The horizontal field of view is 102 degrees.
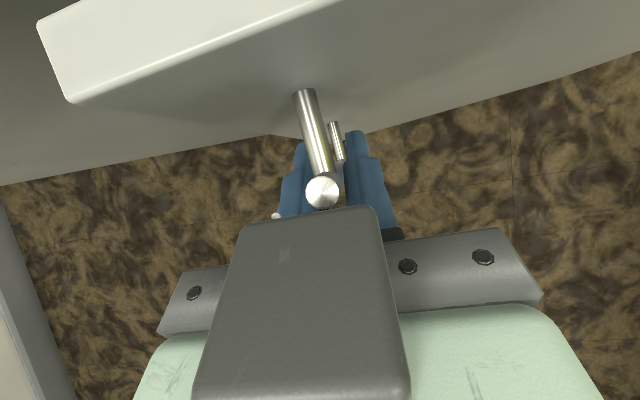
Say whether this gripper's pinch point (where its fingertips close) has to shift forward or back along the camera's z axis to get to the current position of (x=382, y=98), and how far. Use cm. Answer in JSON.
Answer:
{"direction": "forward", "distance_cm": 1.9}

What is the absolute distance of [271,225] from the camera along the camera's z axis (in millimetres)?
58

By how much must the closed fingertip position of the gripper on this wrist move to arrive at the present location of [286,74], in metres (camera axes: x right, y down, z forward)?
(-0.018, -0.012, -0.077)

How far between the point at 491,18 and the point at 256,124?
0.108 meters

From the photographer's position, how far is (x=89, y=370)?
1.042m

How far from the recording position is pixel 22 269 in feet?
3.181

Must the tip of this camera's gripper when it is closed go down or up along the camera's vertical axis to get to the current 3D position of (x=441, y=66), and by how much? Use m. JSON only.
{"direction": "up", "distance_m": 0.039}

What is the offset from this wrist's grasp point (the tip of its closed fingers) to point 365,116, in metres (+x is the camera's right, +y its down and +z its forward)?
(0.036, -0.055, 0.099)

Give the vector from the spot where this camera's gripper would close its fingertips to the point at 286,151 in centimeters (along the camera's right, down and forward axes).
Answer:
(-10.6, -11.6, 61.1)

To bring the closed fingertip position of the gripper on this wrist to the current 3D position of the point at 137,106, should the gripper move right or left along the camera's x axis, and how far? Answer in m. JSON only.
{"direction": "left", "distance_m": 0.058}

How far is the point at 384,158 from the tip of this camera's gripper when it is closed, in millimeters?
609

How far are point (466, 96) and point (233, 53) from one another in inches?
15.33

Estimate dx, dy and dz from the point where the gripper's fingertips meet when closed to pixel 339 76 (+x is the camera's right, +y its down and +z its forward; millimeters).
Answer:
(-1, -19, -60)

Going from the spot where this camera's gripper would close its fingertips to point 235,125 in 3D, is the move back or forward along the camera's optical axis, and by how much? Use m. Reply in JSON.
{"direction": "back", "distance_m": 0.026}

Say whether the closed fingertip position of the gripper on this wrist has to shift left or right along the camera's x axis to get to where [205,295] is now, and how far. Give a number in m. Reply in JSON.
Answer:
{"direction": "left", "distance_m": 0.041}

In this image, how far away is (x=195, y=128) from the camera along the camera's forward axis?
0.419m

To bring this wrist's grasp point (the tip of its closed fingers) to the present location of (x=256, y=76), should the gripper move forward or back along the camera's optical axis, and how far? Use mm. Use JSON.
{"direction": "back", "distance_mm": 82}

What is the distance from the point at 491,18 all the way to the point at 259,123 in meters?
0.106

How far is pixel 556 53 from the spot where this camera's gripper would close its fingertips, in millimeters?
187

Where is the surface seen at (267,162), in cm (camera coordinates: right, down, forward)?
(-15.6, -11.1, 78.1)
